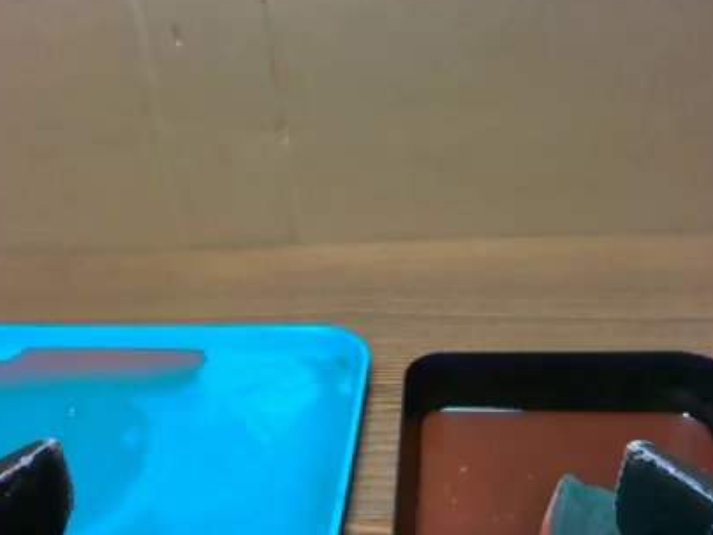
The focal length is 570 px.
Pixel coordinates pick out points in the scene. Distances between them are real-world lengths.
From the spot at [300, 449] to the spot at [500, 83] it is 0.400 metres.
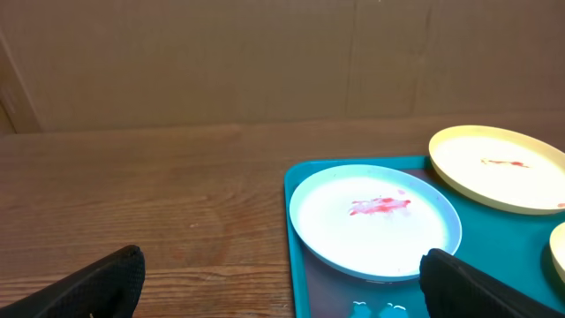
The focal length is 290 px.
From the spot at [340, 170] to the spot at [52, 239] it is 0.367 metres.
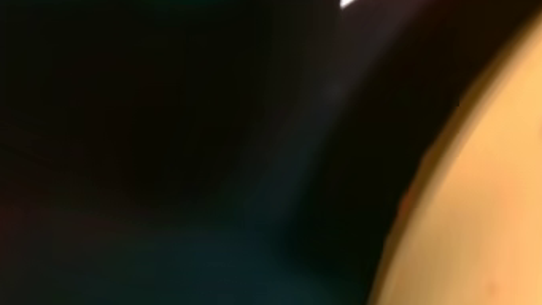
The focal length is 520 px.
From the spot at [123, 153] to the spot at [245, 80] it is 0.027 metres.
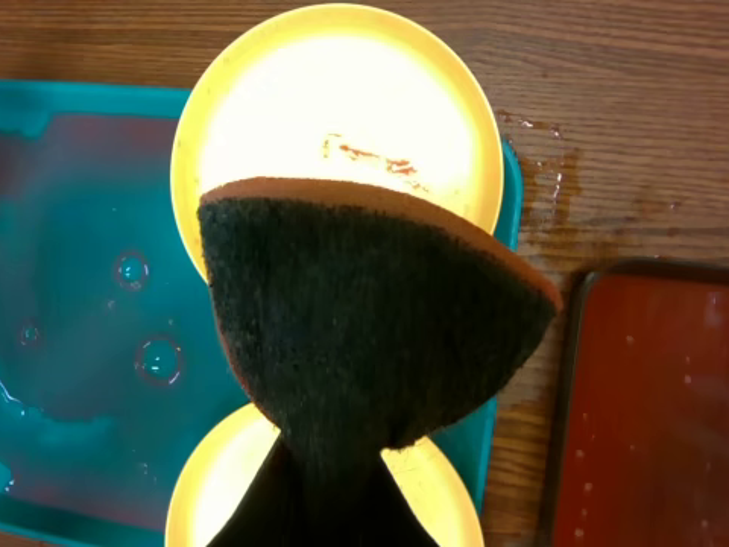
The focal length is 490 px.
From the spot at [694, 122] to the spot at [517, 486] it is 0.229 metres.
